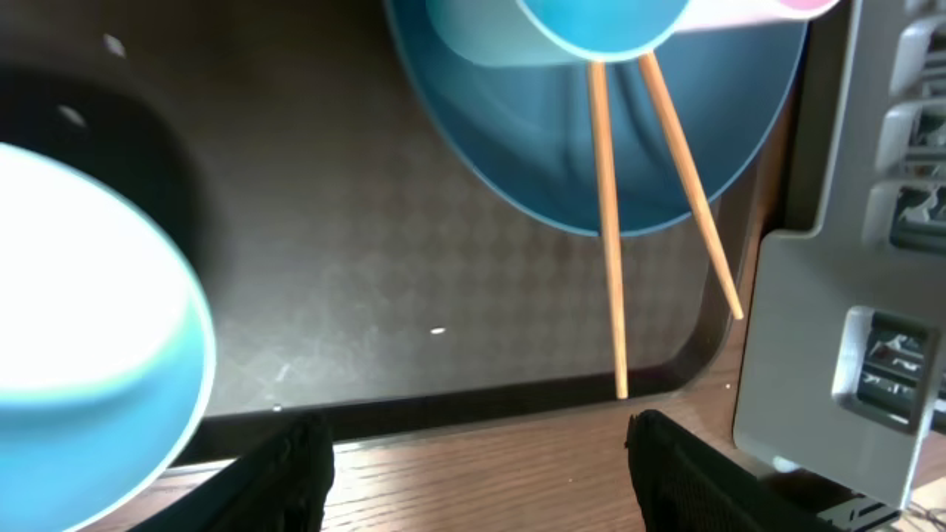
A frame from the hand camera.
**Question:** how far from the light-blue bowl at (107, 331) are the gripper tips right now
1. 30 centimetres
2. 15 centimetres
**Answer:** 2

**Question:** Does the TCP fall short of the light-blue cup at (500, 31) after 20 centimetres along its heading?
1. No
2. Yes
**Answer:** 1

**Question:** how much up/down does the arm need to go, in the gripper's own frame, to face the light-blue cup at (500, 31) straight on
1. down: 7 centimetres
2. up: 7 centimetres
**Answer:** 2

